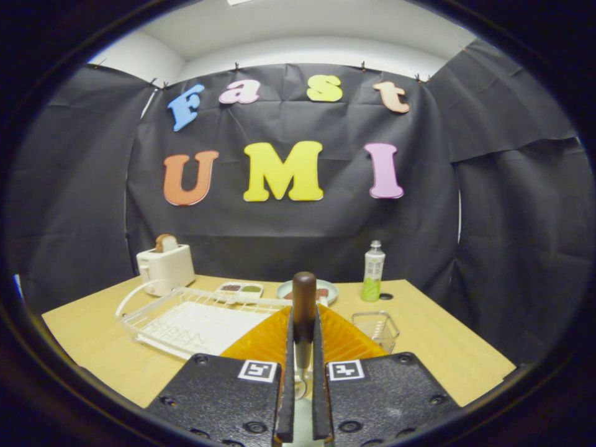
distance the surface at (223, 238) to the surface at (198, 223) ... 15.2 cm
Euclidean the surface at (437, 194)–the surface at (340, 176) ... 51.4 cm
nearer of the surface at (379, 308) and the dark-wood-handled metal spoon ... The dark-wood-handled metal spoon
